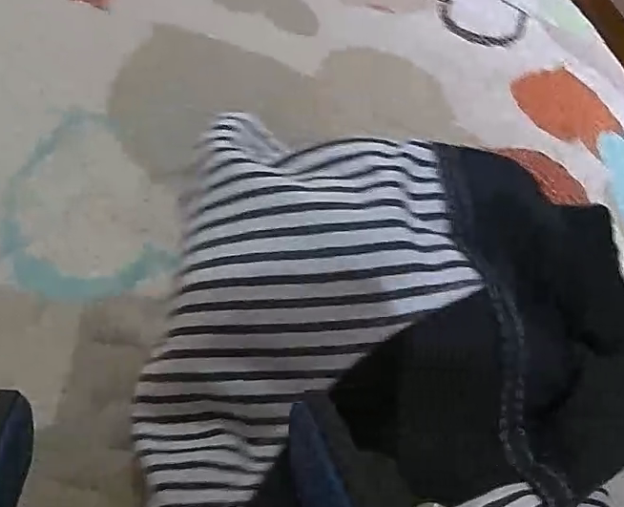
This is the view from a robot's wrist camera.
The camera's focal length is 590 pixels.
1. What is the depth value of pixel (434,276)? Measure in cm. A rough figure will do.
Pixel (434,276) sits about 16 cm away.
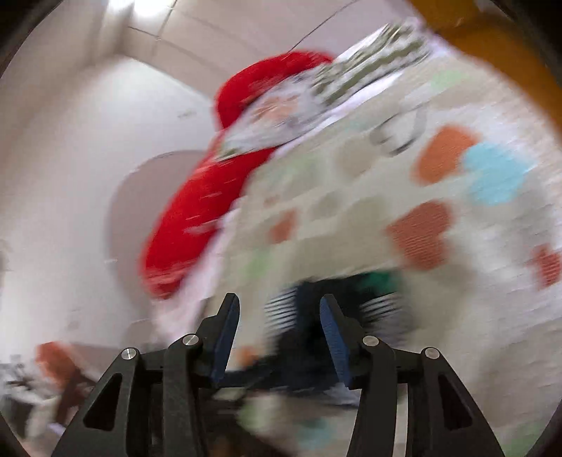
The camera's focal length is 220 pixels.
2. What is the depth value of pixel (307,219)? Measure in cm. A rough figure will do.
Pixel (307,219) sits about 41 cm away.
